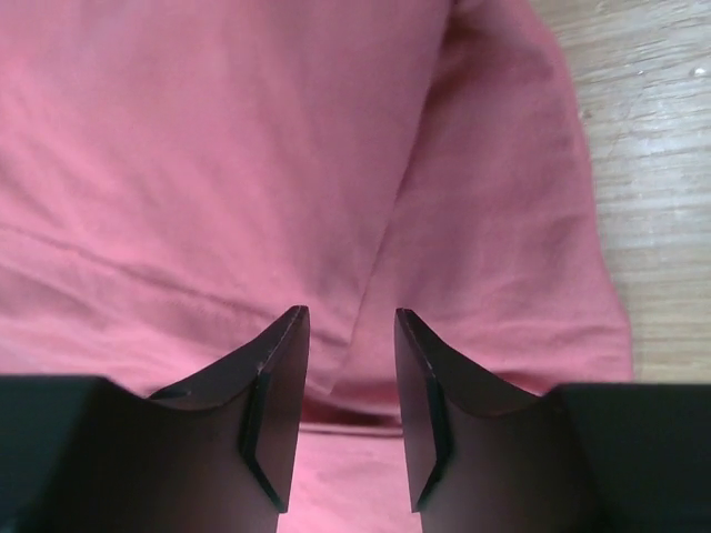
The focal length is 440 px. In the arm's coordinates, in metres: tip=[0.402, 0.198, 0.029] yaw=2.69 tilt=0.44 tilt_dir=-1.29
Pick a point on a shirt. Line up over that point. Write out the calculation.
Shirt: at (201, 146)
Where the gripper would land: (360, 297)
Error right in the image: about -0.054 m
Error up in the image: about 0.053 m
Image right, in the arm's axes = (cos(yaw), sin(yaw)) = (cos(2.69), sin(2.69)) = (-0.900, 0.436)
Image up, in the arm's axes = (-sin(yaw), cos(yaw)) = (-0.436, -0.900)
Move = error right * image right + error up * image up = -0.054 * (-0.900, 0.436) + 0.053 * (-0.436, -0.900) = (0.025, -0.071) m
New position = tip + move = (0.402, 0.198) + (0.025, -0.071) = (0.427, 0.127) m
Length of the move = sqrt(0.025^2 + (-0.071)^2) = 0.075 m
Lined up already (within 0.02 m)? 0.075 >= 0.02, so no
